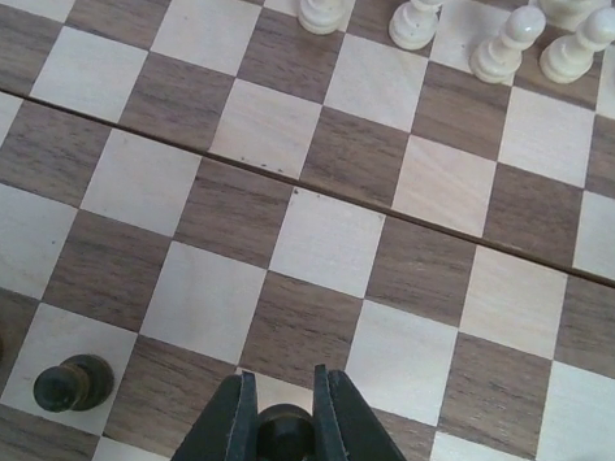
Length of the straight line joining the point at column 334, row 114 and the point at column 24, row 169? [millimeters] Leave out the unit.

101

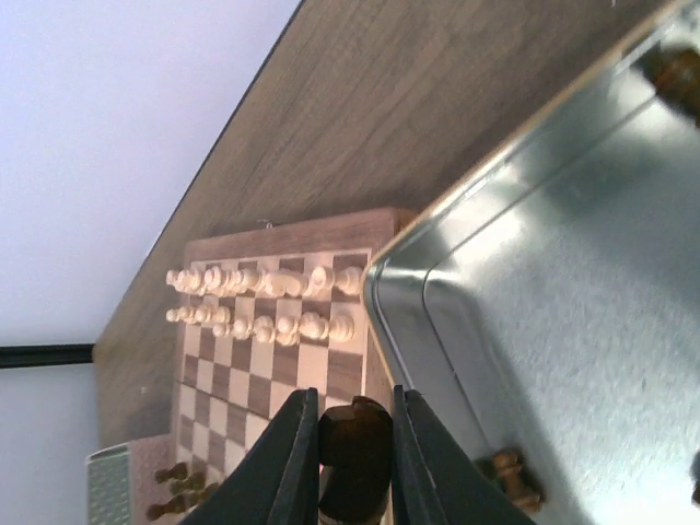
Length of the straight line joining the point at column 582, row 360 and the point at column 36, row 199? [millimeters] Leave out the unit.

571

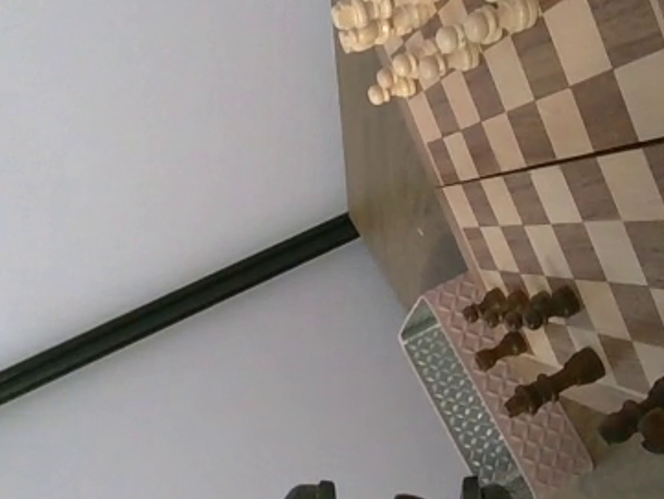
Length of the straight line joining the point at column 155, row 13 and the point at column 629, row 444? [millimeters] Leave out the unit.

471

